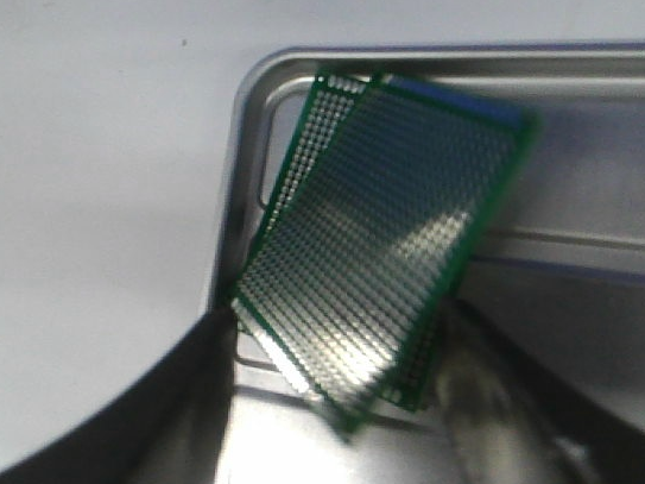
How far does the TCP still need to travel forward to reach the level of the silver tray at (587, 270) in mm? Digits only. 31
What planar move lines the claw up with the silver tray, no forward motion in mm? right 61 / up 1
